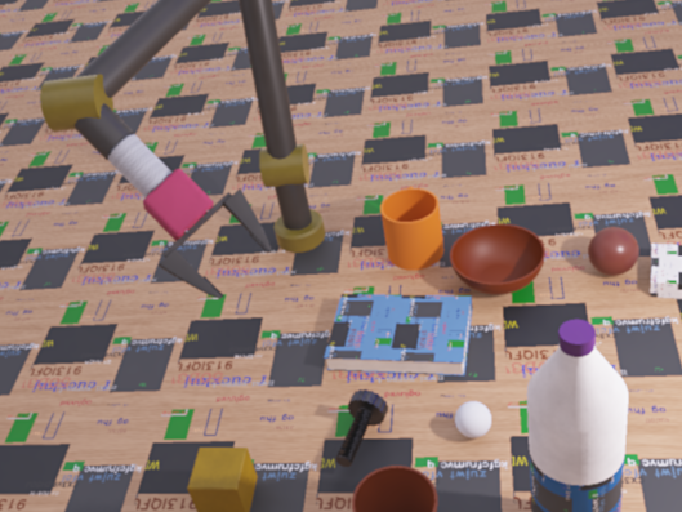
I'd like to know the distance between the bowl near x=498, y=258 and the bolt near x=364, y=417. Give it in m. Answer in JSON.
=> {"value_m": 0.36}
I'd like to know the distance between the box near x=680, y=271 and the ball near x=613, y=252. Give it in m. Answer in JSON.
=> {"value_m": 0.09}
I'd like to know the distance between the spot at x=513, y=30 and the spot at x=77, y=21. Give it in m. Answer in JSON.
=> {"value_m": 1.10}
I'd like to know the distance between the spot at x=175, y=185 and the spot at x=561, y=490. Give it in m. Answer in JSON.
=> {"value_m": 0.52}
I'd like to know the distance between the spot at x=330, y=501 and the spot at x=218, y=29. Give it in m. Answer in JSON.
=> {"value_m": 1.36}
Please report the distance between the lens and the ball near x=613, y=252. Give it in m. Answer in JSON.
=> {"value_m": 1.24}
